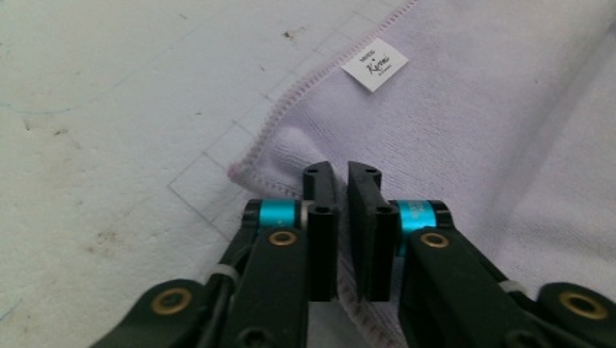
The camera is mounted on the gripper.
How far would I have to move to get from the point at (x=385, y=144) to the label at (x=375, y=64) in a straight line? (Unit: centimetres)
4.9
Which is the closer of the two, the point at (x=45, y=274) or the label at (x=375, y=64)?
point at (x=45, y=274)
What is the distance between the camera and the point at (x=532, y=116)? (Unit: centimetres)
14.7
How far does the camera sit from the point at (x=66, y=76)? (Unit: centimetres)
14.5
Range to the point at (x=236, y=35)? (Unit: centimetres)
16.4
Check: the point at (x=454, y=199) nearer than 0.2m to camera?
yes
